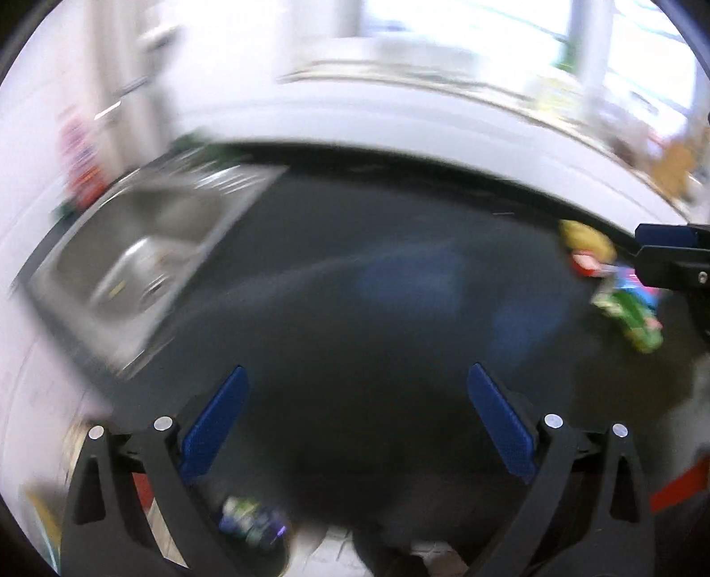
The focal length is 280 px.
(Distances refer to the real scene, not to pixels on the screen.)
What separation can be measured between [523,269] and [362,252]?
0.734ft

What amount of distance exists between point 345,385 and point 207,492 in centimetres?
16.0

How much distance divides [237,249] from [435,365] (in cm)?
27.2

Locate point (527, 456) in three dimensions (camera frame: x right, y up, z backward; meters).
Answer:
(0.049, -0.048, -0.056)

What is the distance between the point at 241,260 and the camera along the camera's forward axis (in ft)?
1.043

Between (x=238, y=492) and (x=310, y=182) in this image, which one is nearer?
(x=238, y=492)

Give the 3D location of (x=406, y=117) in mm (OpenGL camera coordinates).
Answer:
(86, 286, -391)

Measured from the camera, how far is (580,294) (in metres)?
0.306

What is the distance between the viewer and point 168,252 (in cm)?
56.6

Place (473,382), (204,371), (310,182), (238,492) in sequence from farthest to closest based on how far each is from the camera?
(310,182) → (204,371) → (238,492) → (473,382)

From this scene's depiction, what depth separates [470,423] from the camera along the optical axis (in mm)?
207

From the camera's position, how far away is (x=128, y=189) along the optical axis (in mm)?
467

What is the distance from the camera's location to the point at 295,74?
14.57 inches

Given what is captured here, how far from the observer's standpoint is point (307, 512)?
6.17 inches

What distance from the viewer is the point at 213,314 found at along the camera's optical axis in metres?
0.267

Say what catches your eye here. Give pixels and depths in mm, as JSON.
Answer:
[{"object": "wall", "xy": [399, 123], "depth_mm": 403}]

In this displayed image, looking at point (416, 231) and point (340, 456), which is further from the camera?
point (416, 231)

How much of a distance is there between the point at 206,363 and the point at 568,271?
1.634 ft
